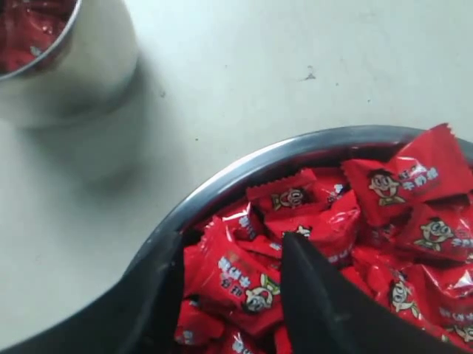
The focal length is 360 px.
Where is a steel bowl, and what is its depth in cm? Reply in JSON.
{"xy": [81, 75], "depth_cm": 13.3}
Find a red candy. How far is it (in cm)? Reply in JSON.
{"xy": [429, 169], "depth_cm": 14.3}
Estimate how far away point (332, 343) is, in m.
0.068
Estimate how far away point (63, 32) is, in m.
0.111
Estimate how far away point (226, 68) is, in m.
0.192
